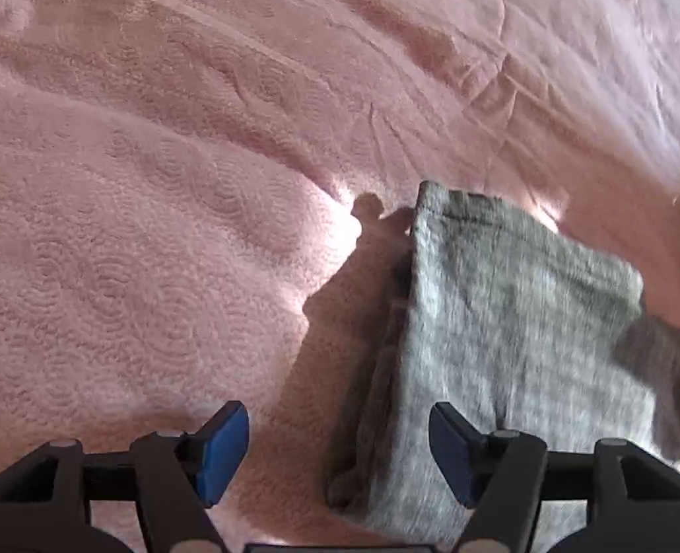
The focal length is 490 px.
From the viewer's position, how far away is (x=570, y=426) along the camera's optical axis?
0.710 feet

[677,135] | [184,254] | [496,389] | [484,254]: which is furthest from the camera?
[677,135]

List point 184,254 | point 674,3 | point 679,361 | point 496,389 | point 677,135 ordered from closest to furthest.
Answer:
point 184,254, point 496,389, point 679,361, point 677,135, point 674,3

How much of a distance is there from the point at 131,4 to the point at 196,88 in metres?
0.071

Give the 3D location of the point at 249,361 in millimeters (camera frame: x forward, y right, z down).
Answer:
(178, -34, 31)

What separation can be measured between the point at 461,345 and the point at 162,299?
12.5 centimetres

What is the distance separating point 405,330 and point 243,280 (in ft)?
0.219

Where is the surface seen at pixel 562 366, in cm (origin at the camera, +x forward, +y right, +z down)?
(22.9, 11.3, 4.5)

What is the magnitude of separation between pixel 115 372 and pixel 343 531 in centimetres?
10.4

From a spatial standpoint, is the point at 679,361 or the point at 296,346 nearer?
the point at 296,346

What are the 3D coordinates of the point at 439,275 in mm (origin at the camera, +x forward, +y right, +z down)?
(222, 45, -1)

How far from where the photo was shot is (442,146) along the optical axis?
11.17 inches

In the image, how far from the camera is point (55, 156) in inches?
7.05

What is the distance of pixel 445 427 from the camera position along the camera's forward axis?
12.7cm

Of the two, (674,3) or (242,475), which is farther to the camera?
(674,3)

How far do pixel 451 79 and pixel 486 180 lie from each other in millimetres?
74

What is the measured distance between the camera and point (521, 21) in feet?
1.254

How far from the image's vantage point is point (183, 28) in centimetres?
22.6

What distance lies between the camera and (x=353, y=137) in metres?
0.247

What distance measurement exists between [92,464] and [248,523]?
0.090 m

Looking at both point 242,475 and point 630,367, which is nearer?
point 242,475

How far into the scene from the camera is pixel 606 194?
34.3cm

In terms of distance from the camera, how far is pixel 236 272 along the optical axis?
191 millimetres
